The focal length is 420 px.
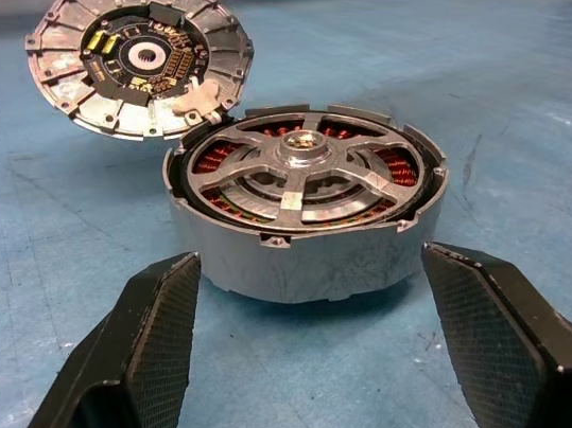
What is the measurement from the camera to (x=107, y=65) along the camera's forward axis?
0.560ft

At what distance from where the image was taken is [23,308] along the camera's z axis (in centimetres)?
13.2

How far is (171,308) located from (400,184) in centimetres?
9.2

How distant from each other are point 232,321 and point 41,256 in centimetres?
7.8

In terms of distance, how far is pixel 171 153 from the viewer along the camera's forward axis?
15.0cm

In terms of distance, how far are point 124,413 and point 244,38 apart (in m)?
0.166

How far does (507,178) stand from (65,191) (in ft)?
0.665

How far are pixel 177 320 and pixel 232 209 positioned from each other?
0.155ft

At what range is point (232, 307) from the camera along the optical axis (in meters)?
0.135

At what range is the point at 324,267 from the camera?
0.119 meters

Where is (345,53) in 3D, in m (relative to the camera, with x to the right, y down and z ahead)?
(0.049, -0.133, 0.346)

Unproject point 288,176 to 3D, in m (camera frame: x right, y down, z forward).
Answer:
(0.001, -0.012, 0.140)

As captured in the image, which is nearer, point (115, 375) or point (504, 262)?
point (115, 375)

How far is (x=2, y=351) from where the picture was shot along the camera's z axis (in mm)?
120

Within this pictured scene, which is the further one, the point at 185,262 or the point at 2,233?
the point at 2,233

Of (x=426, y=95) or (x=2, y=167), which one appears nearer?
(x=2, y=167)

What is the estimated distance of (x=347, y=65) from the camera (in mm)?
322

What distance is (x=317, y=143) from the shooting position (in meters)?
0.149

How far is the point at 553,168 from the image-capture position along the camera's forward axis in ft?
0.671

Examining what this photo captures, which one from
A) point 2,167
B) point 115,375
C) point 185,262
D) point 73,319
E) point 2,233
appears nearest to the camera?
point 115,375

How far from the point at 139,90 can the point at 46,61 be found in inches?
1.49

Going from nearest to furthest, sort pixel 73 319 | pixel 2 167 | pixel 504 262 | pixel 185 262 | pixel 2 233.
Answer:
pixel 504 262 < pixel 185 262 < pixel 73 319 < pixel 2 233 < pixel 2 167

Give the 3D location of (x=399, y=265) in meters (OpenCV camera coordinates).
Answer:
(0.035, 0.016, 0.130)
